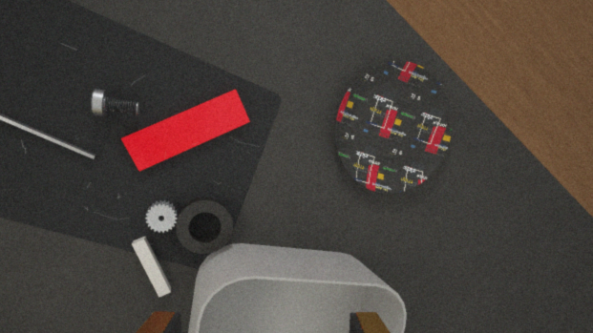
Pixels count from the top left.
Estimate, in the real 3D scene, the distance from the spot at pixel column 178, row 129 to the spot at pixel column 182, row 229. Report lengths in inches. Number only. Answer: 3.8
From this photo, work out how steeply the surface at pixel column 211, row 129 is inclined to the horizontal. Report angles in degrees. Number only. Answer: 0
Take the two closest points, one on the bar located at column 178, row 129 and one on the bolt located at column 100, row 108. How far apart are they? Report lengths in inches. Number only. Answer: 0.5
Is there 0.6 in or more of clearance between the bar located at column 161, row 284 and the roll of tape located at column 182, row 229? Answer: yep
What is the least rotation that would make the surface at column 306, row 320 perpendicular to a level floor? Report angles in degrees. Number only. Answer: 90
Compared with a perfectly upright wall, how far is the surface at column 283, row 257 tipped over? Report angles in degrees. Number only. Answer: 0
